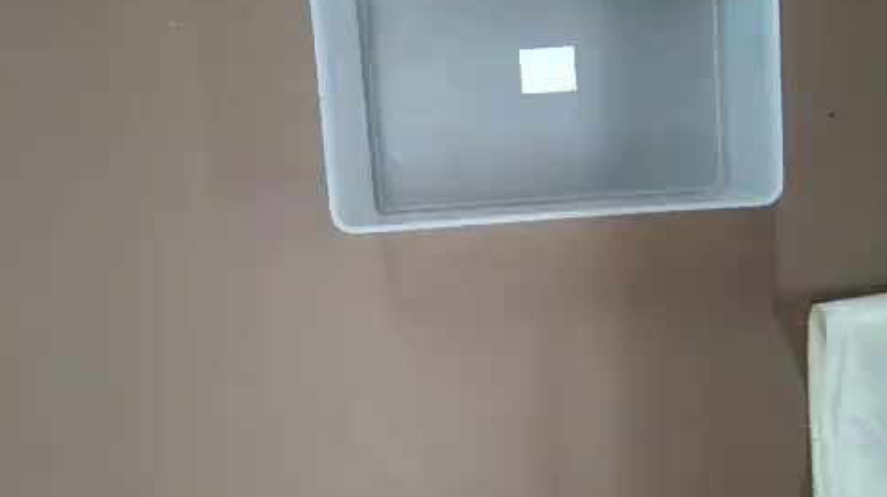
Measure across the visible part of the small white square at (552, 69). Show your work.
True size ~ 4.6 cm
Edge pixels: (519, 72), (574, 68)
Apparent size = sqrt((574 - 519)**2 + (72 - 68)**2) = 55 px
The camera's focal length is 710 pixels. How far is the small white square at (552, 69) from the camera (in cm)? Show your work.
Distance = focal length * true size / apparent size = 710 * 4.6 / 55 = 59.4 cm
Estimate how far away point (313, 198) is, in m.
0.60
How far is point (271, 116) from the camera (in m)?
0.59
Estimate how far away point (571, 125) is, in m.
0.60
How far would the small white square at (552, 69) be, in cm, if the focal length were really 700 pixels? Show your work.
Distance = focal length * true size / apparent size = 700 * 4.6 / 55 = 58.5 cm
